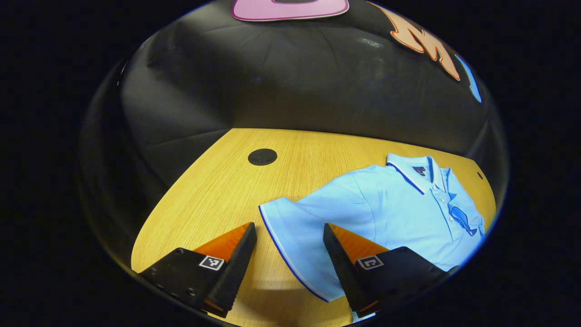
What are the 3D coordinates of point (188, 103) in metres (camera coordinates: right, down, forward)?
(-0.257, -0.180, 0.266)

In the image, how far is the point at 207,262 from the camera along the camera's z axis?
0.198 ft

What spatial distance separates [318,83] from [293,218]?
276 millimetres

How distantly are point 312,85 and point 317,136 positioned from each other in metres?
0.129

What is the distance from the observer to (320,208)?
16.4 cm

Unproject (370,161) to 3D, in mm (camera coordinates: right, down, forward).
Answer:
(149, -10, 241)

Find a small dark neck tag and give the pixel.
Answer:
(419, 170)

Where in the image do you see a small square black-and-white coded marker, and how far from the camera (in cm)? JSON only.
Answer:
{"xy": [212, 263], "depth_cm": 6.1}

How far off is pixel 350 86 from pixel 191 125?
1.294ft

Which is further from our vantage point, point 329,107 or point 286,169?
point 329,107

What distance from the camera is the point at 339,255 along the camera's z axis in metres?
0.089

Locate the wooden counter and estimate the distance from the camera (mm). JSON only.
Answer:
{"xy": [218, 190], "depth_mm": 185}

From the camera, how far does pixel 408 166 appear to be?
0.218m

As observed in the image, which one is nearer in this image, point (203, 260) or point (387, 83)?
point (203, 260)

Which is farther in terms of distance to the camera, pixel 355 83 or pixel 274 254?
pixel 355 83

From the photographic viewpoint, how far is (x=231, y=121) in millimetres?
328

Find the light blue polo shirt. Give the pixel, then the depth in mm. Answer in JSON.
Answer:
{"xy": [390, 213], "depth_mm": 148}

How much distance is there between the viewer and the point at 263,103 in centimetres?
29.0

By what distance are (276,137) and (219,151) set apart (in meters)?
0.127

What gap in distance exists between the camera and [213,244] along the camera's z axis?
0.298 ft

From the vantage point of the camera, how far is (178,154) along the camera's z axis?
340 millimetres
